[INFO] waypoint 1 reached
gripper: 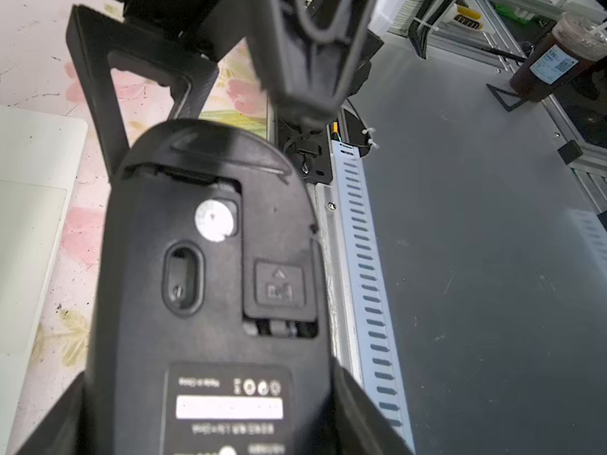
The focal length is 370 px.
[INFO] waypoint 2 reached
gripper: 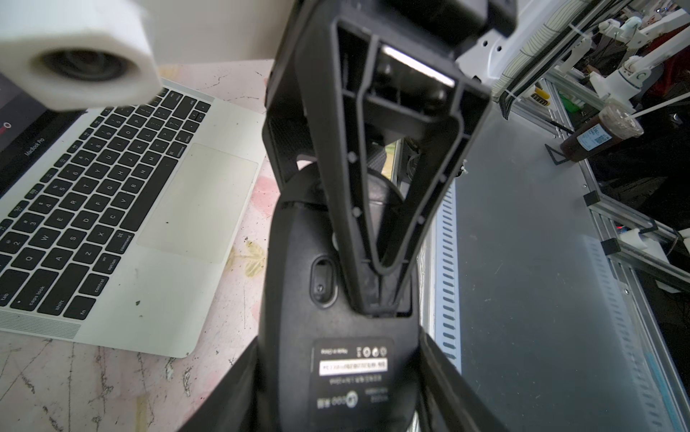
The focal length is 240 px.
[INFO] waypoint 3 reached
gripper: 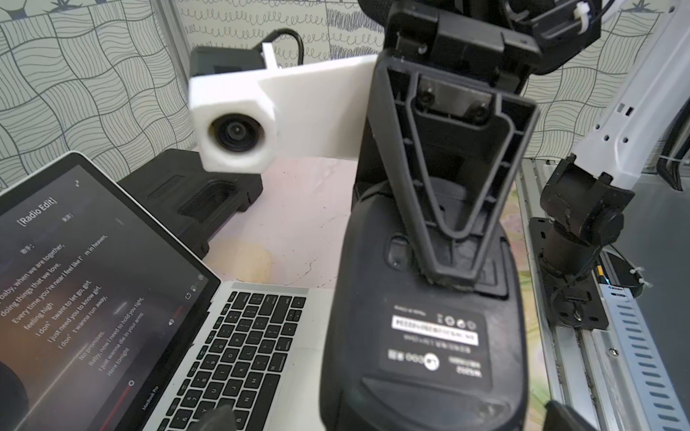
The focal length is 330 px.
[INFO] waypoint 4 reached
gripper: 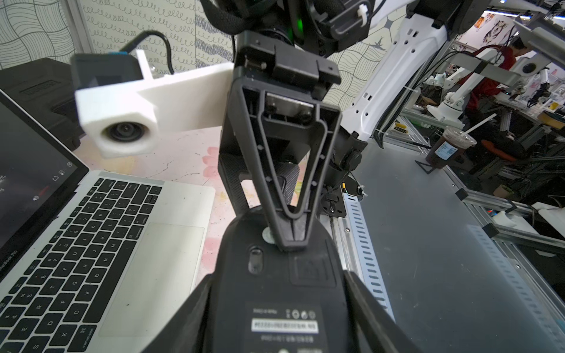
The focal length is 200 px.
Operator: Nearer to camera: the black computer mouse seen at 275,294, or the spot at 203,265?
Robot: black computer mouse seen at 275,294
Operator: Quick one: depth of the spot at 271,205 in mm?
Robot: 90
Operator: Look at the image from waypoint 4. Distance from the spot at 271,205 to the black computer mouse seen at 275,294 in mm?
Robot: 33
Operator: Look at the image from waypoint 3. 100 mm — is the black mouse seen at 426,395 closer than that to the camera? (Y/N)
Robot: Y
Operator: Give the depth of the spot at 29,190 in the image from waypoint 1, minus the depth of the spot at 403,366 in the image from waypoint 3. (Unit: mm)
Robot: 212
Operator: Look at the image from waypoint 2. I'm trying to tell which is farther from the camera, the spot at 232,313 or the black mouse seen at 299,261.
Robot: spot at 232,313
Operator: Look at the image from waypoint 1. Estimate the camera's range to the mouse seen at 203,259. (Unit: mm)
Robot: 83
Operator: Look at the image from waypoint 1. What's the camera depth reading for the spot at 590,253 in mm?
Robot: 614
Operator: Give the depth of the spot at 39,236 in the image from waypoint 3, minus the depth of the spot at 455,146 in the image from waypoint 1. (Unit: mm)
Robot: -285
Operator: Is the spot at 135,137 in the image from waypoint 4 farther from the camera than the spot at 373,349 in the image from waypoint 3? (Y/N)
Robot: Y
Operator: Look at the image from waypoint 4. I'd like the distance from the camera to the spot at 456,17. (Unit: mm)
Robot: 291
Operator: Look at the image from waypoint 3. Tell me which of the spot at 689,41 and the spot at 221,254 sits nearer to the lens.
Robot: spot at 689,41
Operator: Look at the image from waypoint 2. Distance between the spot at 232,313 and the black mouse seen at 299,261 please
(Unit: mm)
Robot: 223
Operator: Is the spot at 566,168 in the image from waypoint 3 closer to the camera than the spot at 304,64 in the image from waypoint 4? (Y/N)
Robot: N
